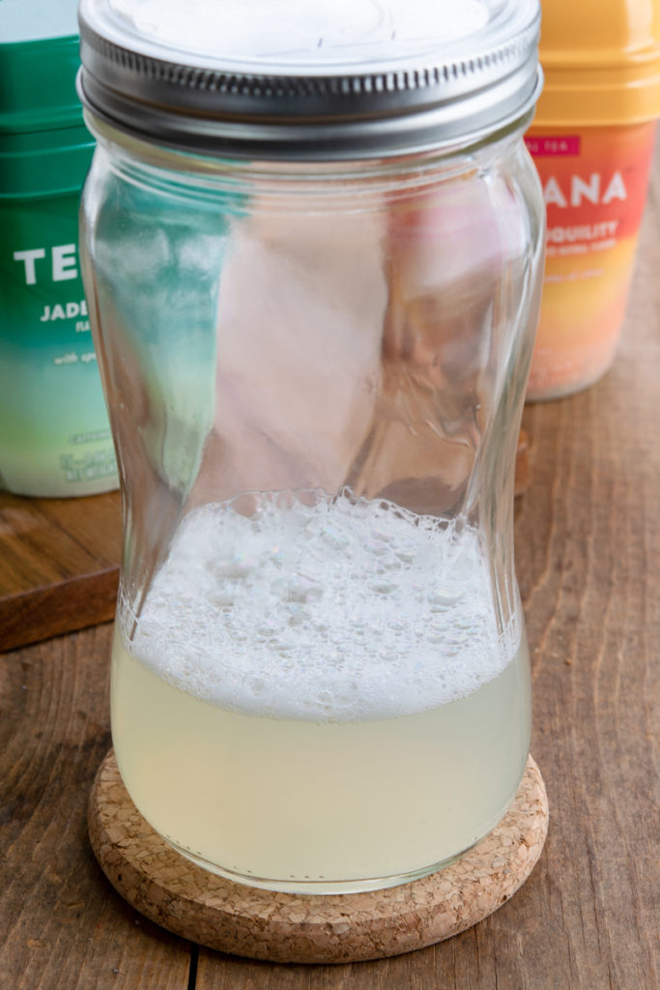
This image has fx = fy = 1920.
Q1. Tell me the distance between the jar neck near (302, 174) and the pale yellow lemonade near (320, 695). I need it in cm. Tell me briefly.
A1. Estimated: 10.9 centimetres.

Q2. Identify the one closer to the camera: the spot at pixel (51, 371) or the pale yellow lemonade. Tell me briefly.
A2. That would be the pale yellow lemonade.

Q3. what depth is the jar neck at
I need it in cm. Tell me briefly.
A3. Depth: 36.5 centimetres.

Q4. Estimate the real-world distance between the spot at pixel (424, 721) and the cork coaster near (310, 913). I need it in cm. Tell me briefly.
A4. My estimate is 5.0 centimetres.

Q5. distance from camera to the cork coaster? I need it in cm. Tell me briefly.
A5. That's 41.5 centimetres.

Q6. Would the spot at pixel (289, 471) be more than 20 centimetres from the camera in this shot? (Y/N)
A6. Y

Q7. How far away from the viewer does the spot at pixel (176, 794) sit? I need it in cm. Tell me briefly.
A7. Maybe 41.7 centimetres.

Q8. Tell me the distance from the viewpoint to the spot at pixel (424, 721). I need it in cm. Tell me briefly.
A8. That's 40.6 centimetres.

